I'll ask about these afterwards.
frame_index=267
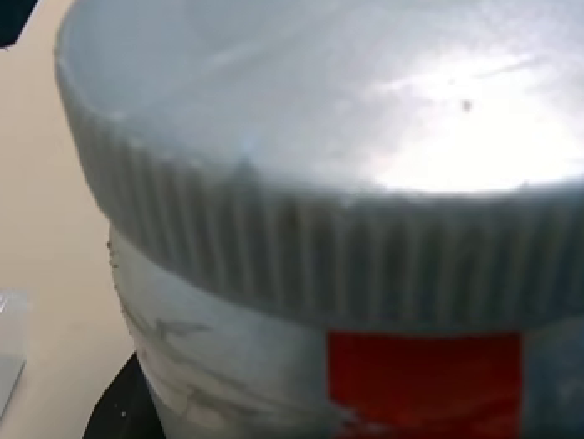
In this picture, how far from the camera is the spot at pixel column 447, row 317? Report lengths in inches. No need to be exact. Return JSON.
{"answer_in": 2}

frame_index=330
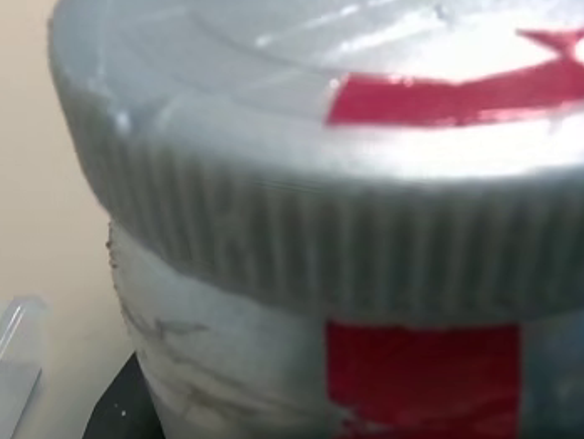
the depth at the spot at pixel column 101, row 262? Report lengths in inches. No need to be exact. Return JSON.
{"answer_in": 13}

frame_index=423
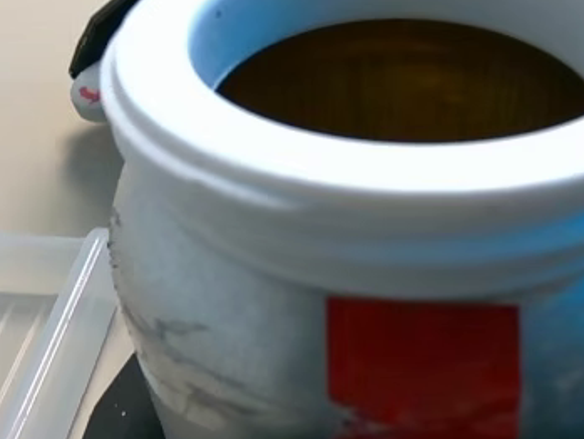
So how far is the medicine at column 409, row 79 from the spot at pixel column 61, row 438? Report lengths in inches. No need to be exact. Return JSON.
{"answer_in": 7}

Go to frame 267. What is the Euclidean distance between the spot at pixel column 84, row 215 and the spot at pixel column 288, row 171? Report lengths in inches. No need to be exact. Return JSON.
{"answer_in": 12}

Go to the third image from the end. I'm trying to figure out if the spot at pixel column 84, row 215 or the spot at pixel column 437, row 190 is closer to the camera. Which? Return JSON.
{"answer": "spot at pixel column 437, row 190"}

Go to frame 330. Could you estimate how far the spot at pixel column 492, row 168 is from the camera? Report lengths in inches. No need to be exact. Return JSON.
{"answer_in": 2}

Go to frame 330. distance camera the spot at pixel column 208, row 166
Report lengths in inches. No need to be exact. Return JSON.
{"answer_in": 2}

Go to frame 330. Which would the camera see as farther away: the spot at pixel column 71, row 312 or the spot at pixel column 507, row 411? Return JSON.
{"answer": "spot at pixel column 71, row 312"}

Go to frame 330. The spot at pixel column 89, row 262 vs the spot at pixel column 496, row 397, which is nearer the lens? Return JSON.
{"answer": "spot at pixel column 496, row 397"}

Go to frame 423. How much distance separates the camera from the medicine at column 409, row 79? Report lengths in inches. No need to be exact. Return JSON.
{"answer_in": 3}

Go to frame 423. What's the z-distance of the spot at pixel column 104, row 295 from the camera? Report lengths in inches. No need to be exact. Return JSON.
{"answer_in": 11}

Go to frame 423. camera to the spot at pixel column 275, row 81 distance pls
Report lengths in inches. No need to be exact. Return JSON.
{"answer_in": 3}

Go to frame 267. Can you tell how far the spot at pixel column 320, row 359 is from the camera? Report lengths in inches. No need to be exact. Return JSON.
{"answer_in": 2}

